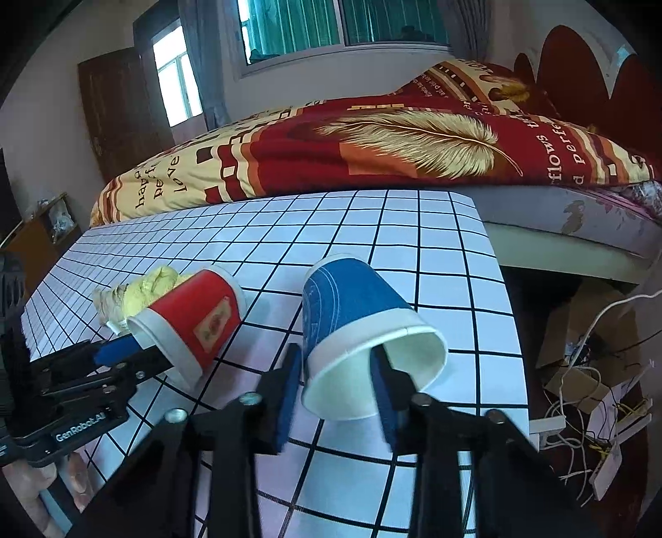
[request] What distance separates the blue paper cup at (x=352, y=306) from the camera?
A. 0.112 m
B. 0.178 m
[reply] A. 0.112 m
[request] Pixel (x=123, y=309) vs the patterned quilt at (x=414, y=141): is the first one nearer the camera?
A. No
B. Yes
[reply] B. Yes
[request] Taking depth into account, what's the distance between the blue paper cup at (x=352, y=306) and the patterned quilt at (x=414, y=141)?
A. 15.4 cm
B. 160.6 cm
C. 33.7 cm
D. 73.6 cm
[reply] C. 33.7 cm
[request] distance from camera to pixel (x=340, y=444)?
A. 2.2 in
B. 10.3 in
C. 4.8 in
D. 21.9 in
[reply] C. 4.8 in
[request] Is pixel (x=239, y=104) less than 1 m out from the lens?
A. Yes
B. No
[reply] B. No
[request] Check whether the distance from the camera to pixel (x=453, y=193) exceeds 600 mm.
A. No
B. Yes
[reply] A. No
